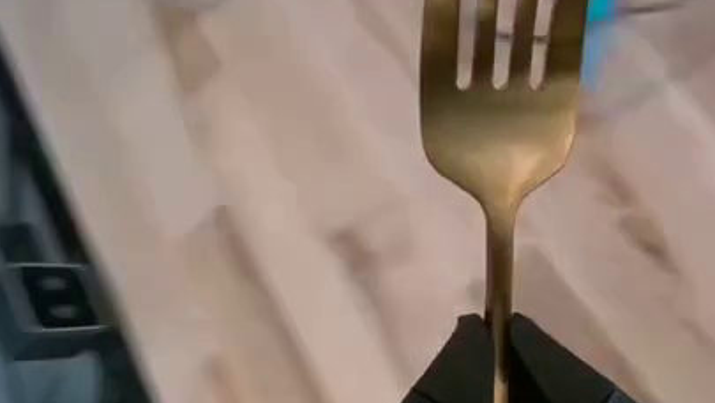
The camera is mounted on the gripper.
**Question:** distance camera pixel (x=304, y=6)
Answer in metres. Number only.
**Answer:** 0.34

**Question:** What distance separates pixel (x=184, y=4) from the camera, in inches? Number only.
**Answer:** 15

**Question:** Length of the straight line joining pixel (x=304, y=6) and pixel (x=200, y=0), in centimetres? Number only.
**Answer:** 8

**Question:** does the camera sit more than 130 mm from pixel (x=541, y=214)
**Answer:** Yes.

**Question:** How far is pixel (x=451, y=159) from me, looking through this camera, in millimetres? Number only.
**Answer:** 98

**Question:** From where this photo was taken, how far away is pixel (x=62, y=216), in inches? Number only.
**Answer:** 16

